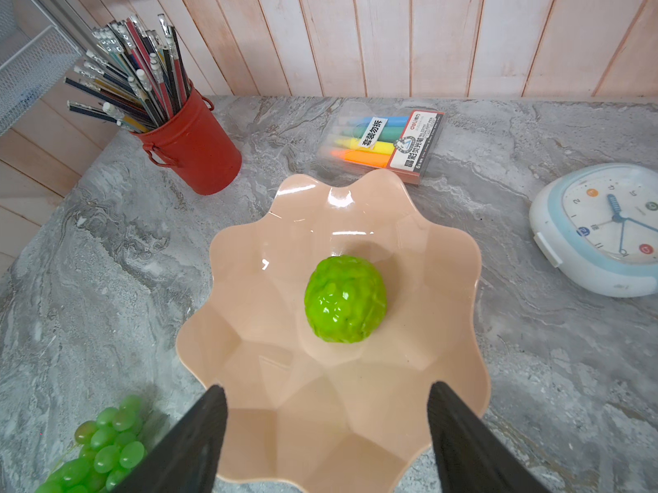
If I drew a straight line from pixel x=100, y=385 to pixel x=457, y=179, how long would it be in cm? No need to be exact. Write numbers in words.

Forty-seven centimetres.

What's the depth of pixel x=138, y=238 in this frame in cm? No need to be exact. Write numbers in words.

Forty-one centimetres.

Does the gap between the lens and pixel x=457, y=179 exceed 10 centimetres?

Yep.

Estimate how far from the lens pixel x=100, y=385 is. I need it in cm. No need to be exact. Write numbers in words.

Thirty-two centimetres.

